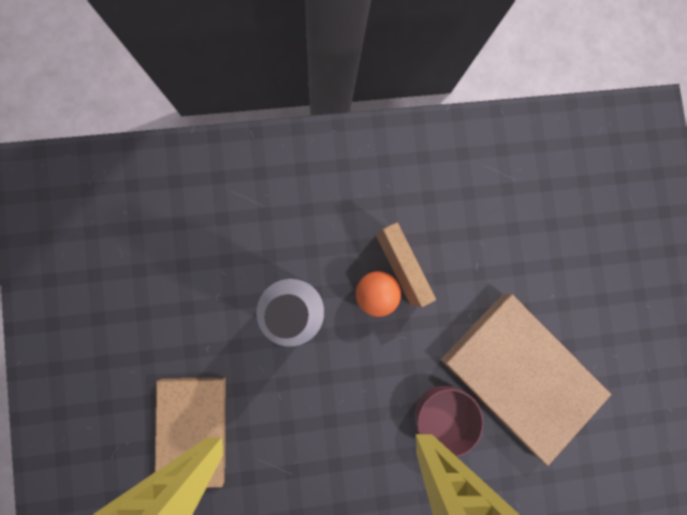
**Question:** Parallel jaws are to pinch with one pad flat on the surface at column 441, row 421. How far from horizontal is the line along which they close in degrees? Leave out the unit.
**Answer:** 90

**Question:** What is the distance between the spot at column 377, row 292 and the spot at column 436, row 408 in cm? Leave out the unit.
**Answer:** 14

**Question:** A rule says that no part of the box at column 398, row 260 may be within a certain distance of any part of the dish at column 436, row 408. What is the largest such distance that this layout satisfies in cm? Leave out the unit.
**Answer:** 8

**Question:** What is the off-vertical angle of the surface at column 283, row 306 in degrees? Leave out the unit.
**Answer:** 90

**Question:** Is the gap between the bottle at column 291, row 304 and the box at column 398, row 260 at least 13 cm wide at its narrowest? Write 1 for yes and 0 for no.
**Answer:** 0

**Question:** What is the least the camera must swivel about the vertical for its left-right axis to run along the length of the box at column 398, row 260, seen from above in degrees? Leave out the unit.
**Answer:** 64

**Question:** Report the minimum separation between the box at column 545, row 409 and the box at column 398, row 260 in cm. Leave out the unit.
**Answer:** 6

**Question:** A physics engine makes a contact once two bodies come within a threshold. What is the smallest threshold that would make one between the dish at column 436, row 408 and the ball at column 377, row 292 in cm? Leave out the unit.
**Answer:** 9

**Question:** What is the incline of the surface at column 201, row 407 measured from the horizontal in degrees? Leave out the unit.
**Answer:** 0

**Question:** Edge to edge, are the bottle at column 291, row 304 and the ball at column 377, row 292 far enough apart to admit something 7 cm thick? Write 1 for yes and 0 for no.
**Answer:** 0

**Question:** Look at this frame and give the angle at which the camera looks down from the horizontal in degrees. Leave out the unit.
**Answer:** 85

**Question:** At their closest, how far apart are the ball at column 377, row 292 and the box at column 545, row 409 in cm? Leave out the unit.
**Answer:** 7

